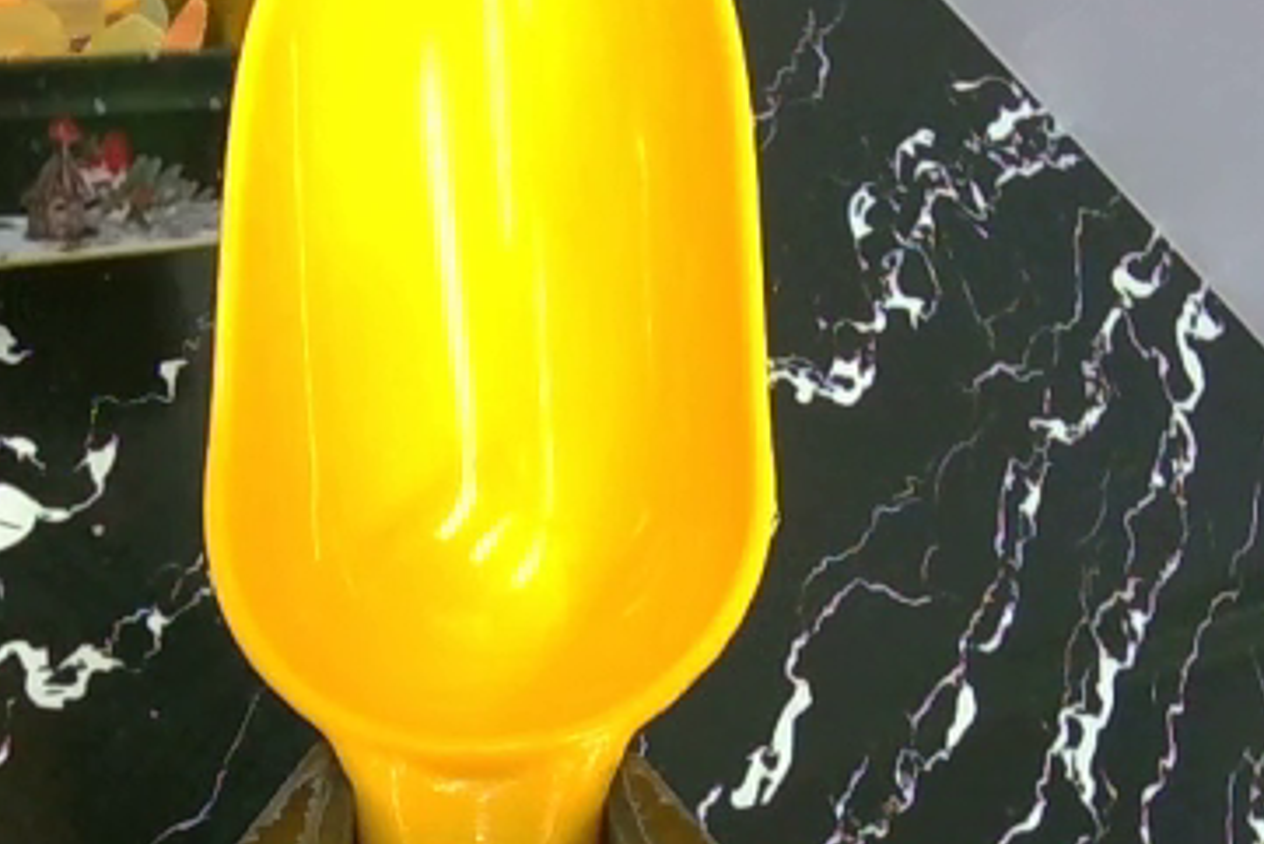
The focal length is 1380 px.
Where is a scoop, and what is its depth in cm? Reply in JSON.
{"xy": [488, 485], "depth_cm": 16.0}
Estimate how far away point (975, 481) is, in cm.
51.2
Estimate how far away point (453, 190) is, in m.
0.17
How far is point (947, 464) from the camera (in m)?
0.51
